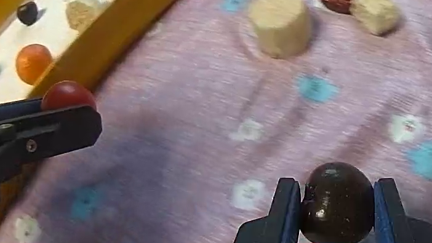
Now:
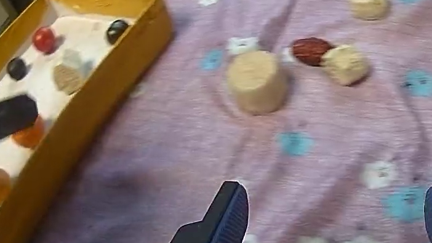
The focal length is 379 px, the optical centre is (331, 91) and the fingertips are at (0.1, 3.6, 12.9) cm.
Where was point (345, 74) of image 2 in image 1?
[375, 22]
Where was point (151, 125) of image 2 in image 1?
[163, 64]
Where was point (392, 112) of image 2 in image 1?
[422, 64]
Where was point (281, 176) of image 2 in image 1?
[297, 122]
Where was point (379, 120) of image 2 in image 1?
[408, 71]
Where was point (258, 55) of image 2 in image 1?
out of view
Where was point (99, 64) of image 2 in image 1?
out of view
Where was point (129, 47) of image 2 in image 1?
out of view
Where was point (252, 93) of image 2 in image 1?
[274, 32]
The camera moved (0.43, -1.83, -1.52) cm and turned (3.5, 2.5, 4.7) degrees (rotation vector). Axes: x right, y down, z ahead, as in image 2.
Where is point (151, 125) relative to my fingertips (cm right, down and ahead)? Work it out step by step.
Match in image 1: (163, 64)
Lens distortion: too large to triangulate
Estimated depth ~ 24.9 cm
Right of the camera ~ -12.9 cm
Down from the camera ~ 2.4 cm
From the fingertips = (right, down, depth) - fingertips = (-12.9, 2.4, 24.9) - (0.1, 3.6, 12.9) = (-13.0, -1.2, 12.0) cm
Between the fingers? no
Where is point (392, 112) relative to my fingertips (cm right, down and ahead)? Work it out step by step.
Match in image 1: (422, 64)
Lens distortion: small
With the camera's turn undone = (422, 64) rotated by (-3.5, -2.5, -4.7) degrees = (403, 81)
Disparity in y = 81 - 112 = -31 px
Pixels from centre = 81 - 91 = -10 px
Depth = (focal length * move down - pixels from centre * move ahead) / disparity = (379 * (-1.83) - (-10) * (-1.52)) / (-31) = (-693.57 - 15.2) / (-31) = -708.77 / (-31) = 22.9 cm
Right of the camera = (x - centre x) * depth / focal length = (392 - 331) * 22.9 / 379 = 3.7 cm
Down from the camera = (y - centre y) * depth / focal length = (112 - 91) * 22.9 / 379 = 1.3 cm
From the fingertips = (right, down, depth) - fingertips = (3.7, 1.3, 22.9) - (0.1, 3.6, 12.9) = (3.6, -2.3, 10.0) cm
Between the fingers? no
